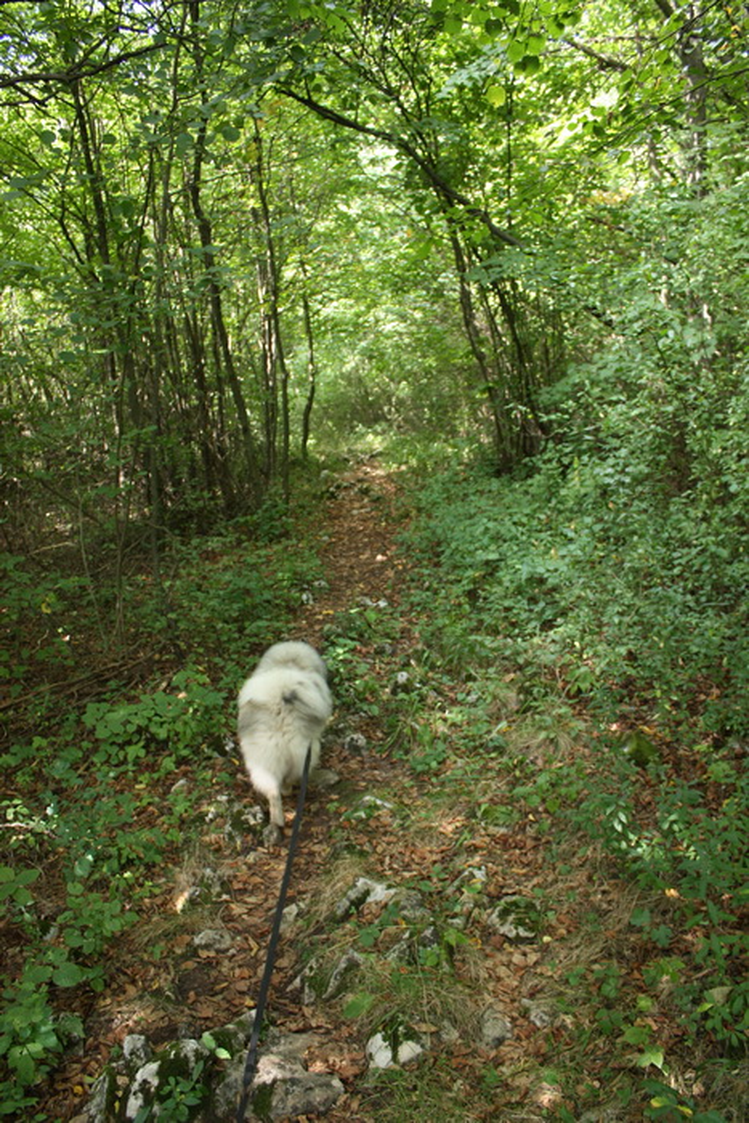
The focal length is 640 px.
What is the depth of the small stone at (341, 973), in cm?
299.6
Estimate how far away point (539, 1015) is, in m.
2.734
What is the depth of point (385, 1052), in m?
2.629
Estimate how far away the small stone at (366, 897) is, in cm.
340.2
